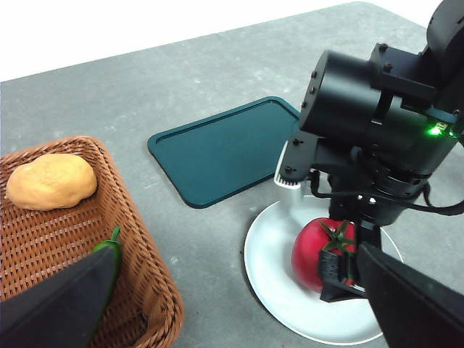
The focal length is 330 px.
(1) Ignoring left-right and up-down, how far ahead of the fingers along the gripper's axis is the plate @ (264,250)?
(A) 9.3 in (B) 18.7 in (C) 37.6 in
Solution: (A) 9.3 in
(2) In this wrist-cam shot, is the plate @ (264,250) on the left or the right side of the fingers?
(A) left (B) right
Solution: (B) right
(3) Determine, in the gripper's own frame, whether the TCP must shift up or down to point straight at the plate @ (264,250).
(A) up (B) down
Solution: (B) down
